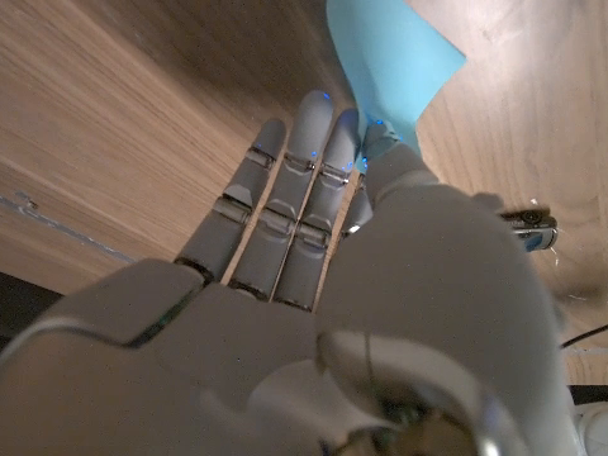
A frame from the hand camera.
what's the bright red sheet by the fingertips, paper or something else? The sheet by the fingertips is light blue rather than red, and it looks like paper.
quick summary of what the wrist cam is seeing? A grey robotic hand, palm in view, is over a wood-grain surface with a light blue piece of paper at its thumb and fingertips.
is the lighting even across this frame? No, it's brighter toward the upper right and dimmer on the left and along the bottom.
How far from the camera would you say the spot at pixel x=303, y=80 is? approx. 158 mm
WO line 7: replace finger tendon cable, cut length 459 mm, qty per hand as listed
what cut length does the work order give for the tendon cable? The work order gives a cut length of 459 mm.
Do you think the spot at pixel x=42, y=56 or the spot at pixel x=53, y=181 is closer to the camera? the spot at pixel x=42, y=56
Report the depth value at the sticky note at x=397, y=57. approx. 130 mm
